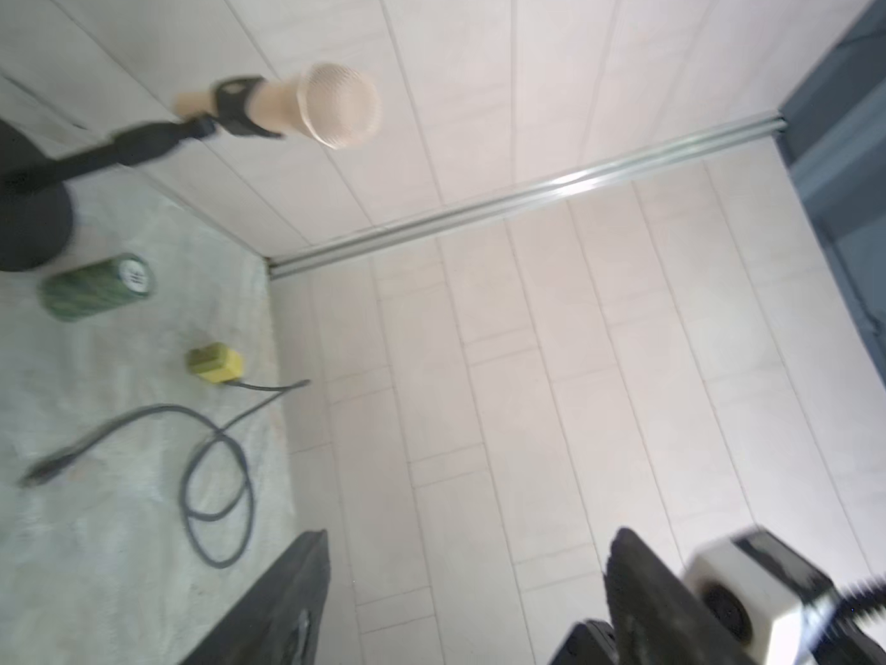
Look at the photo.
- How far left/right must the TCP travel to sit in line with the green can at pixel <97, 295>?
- left 29.7 centimeters
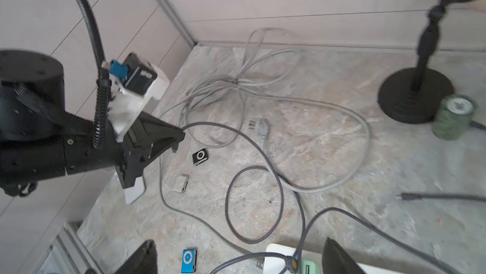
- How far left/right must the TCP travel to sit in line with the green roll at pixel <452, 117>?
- right 32.3 centimeters
